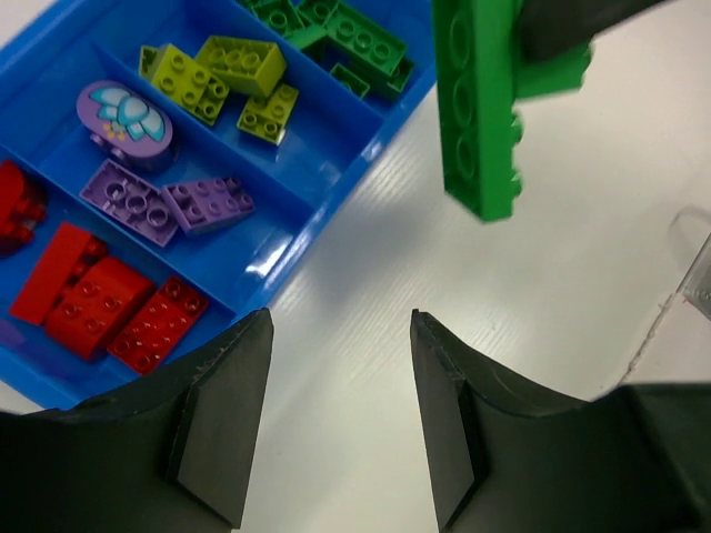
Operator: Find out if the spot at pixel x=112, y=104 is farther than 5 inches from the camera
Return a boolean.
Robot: true
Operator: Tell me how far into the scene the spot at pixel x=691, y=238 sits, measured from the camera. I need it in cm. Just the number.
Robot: 42.2
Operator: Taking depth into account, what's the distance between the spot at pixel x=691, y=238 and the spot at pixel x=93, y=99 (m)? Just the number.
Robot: 0.525
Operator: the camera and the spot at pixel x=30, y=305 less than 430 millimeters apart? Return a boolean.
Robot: true
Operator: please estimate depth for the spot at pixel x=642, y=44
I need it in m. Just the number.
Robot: 0.446
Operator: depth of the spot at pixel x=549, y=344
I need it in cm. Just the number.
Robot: 37.1
